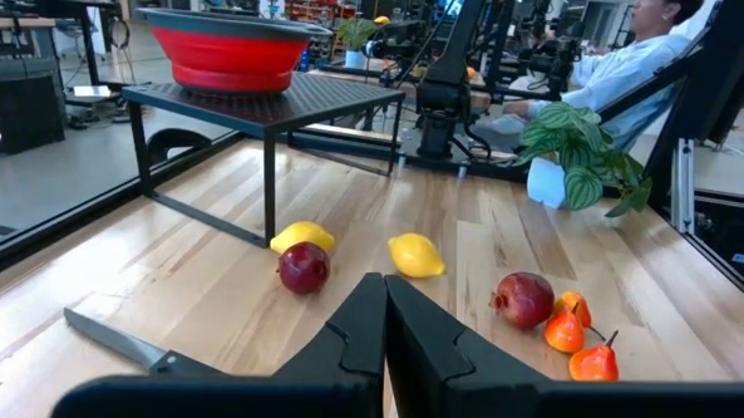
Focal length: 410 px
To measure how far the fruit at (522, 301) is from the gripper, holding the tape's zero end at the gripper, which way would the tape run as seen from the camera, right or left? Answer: right
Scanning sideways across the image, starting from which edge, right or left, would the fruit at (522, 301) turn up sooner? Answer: right
